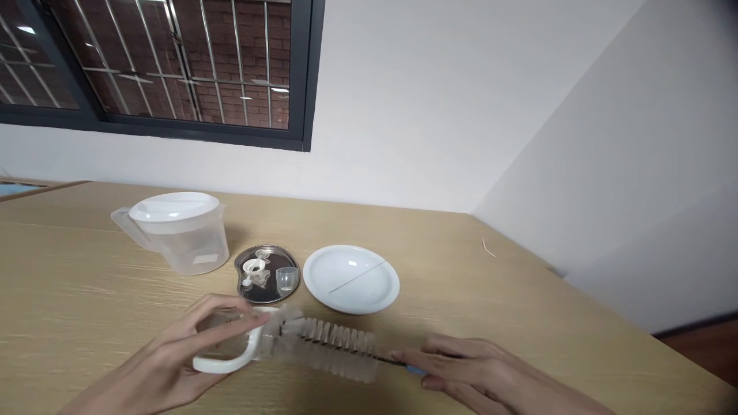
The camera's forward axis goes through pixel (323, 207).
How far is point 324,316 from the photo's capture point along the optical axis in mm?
331

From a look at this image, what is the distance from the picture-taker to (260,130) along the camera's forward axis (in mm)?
729

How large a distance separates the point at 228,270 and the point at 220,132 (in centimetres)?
68.7

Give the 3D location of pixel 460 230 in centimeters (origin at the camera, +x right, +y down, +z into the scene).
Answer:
(56.5, 12.7, 73.6)

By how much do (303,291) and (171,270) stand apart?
1.038ft

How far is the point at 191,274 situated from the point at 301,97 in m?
0.80

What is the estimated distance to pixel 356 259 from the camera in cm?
41.1

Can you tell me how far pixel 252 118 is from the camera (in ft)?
4.88

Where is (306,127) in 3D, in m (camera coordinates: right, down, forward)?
(-0.064, -0.412, 0.700)

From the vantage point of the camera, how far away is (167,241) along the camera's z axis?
370 millimetres

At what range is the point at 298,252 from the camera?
20.44 inches

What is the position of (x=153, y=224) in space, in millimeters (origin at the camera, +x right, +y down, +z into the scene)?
(-306, 42, 322)

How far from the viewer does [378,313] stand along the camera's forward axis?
0.35m

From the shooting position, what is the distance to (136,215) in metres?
0.31

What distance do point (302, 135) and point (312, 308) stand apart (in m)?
0.75

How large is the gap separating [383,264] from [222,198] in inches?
27.33

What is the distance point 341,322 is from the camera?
324 millimetres

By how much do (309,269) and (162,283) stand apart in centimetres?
32.1
